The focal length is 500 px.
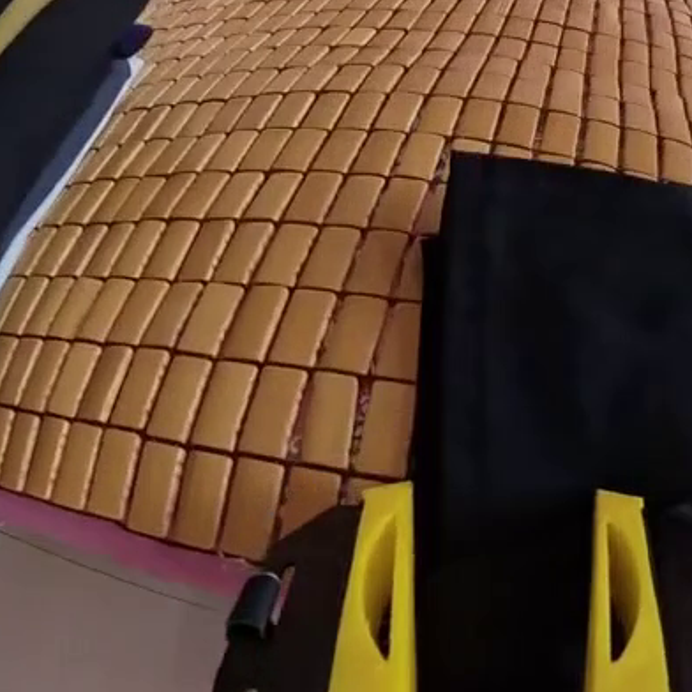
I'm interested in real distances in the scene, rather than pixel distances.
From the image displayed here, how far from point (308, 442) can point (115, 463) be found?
8.8 cm

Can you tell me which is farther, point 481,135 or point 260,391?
point 481,135

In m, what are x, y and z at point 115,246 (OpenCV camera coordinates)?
(-0.130, -0.060, 0.277)

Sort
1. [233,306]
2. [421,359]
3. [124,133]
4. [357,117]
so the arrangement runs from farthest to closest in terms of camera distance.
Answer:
[124,133], [357,117], [233,306], [421,359]

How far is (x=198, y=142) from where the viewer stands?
0.314 m

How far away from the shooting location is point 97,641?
64.6cm

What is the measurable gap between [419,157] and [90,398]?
196 millimetres

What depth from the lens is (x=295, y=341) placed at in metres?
0.212

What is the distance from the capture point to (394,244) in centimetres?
23.1

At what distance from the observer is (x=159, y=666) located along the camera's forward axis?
1.982ft

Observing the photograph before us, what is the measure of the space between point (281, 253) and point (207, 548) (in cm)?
13.3

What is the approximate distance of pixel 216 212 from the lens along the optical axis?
0.269 meters

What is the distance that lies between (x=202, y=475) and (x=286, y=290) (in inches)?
3.39

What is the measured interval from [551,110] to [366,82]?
0.384ft

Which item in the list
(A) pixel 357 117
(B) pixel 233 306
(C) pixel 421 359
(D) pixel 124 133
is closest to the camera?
(C) pixel 421 359

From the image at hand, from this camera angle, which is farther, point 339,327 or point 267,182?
point 267,182

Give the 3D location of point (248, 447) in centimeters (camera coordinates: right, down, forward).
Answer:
(-3.9, 3.7, 19.3)

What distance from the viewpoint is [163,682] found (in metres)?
0.592

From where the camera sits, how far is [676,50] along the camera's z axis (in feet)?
1.057

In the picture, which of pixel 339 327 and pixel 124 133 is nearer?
pixel 339 327

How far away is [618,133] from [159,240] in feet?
0.848

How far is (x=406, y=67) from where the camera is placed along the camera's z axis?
0.320m

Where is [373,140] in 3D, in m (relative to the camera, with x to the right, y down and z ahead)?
(0.009, -0.114, 0.274)
